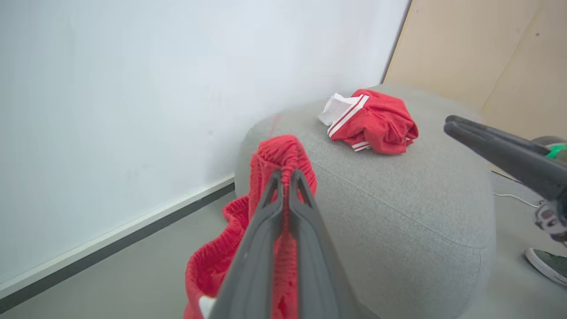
Camera-to-spot at (374, 17) range? Roughly is fine. Reply in plain English. Answer: Estimated at 37 inches.
Does the camera see the beige panel near (478, 44) at a greater distance than the spot at (311, 45)? Reply YES or NO. Answer: YES
How much greater is the camera distance to the spot at (213, 56) than to the spot at (168, 51)? Roughly is fine. Reply in plain English. Answer: Looks like 3 inches.
Say the depth of the spot at (53, 81). Roughly is fine. Reply in plain English. Answer: I'd say 12 inches.
The spot at (82, 295) is how far from the camera? Roughly is fine. Reply in plain English. Answer: Maybe 17 inches.
What depth would a depth sensor at the camera report for the spot at (461, 302)? Roughly is fine. Reply in plain English. Answer: Looks like 13 inches.
